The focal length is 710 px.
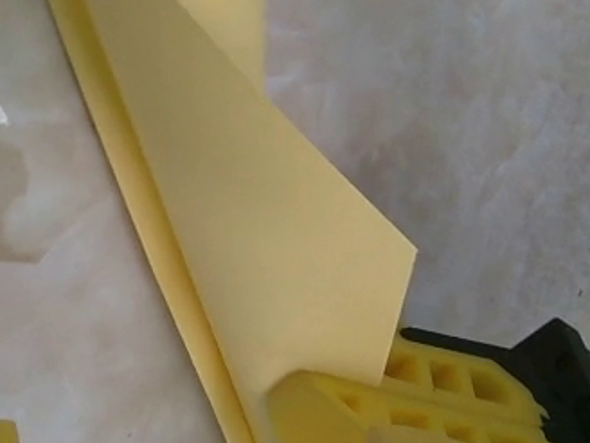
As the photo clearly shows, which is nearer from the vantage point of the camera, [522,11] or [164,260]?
[164,260]

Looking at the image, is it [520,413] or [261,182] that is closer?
[261,182]

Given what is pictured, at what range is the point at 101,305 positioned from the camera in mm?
158

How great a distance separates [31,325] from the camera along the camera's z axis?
0.143 meters

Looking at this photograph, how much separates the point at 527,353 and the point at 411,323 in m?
0.105

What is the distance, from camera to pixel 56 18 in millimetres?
132

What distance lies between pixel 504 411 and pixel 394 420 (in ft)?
0.096

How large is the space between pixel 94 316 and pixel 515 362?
10.8cm

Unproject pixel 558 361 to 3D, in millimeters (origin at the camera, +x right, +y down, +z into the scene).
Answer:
(68, 36, 199)

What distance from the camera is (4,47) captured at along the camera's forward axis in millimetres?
125

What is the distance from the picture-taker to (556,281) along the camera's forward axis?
1.556 ft

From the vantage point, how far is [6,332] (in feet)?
0.452

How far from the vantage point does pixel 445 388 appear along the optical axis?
178 millimetres

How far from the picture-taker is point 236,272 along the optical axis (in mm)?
155

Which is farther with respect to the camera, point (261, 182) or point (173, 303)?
point (173, 303)

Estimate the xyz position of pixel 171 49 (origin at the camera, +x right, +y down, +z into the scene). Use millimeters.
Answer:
(-24, -33, 134)

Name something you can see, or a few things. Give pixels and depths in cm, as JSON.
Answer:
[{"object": "narrow folded yellow-orange paper plane", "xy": [227, 213], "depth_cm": 14.9}]

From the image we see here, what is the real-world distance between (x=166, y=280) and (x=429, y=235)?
155 mm
